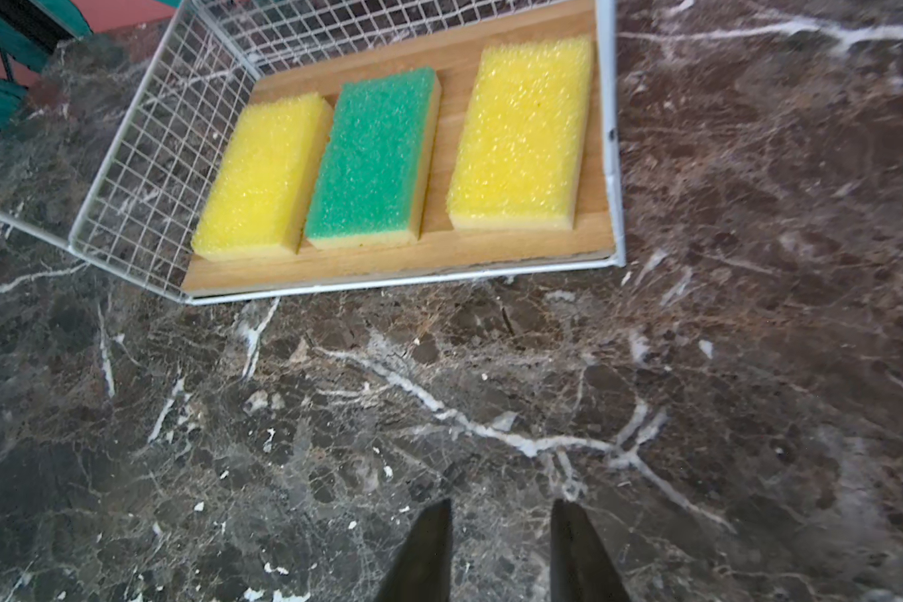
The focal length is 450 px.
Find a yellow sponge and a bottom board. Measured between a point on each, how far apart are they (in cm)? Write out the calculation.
Yellow sponge: at (513, 183), depth ≈ 23.6 cm
Bottom board: at (447, 252), depth ≈ 25.8 cm
Gap across the image ≈ 5.0 cm
Depth gap = 25.8 - 23.6 = 2.2 cm
Total distance = sqrt(gap across the image^2 + depth gap^2) = sqrt(5.0^2 + 2.2^2) = 5.5 cm
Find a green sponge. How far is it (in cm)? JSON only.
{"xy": [372, 180], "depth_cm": 27.1}
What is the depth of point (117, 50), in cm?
51.4
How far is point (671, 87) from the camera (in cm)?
27.7
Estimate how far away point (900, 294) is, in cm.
19.6
